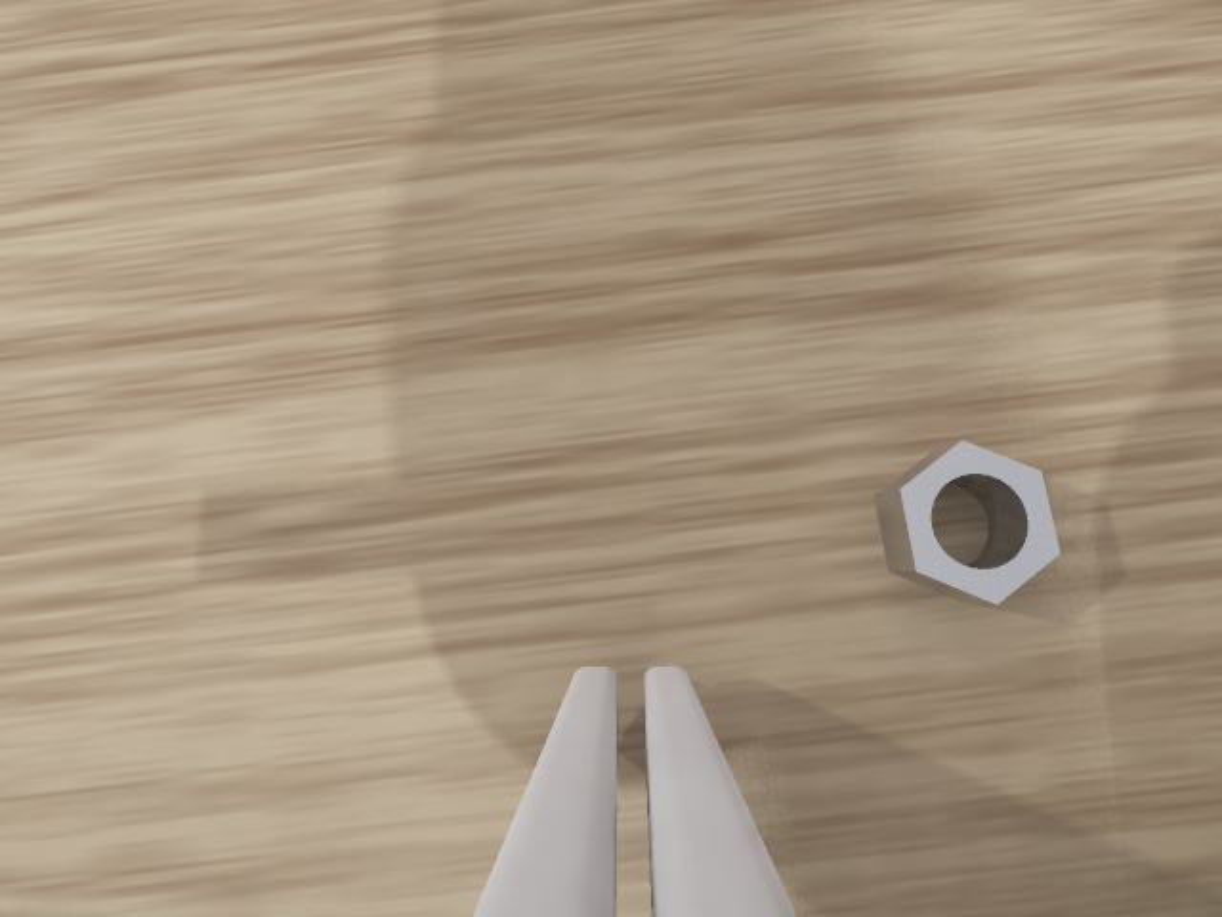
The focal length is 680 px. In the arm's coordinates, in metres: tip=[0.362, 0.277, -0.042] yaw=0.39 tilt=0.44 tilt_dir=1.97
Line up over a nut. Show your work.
Nut: at (1005, 512)
Spot straight below the gripper: (630, 697)
Error right in the image ≈ 0.054 m
Error up in the image ≈ 0.025 m
Image right, in the arm's axes = (cos(yaw), sin(yaw)) = (cos(0.39), sin(0.39)) = (0.925, 0.380)
Image up, in the arm's axes = (-sin(yaw), cos(yaw)) = (-0.380, 0.925)
Move = error right × image right + error up × image up = 0.054 × (0.925, 0.380) + 0.025 × (-0.380, 0.925) = (0.040, 0.044) m
Target = tip + move = (0.362, 0.277) + (0.040, 0.044) = (0.402, 0.321) m
Distance to move = √(0.040² + 0.044²) = 0.059 m
Lined up before the move (within 0.02 m)? 0.059 ≥ 0.02, so no
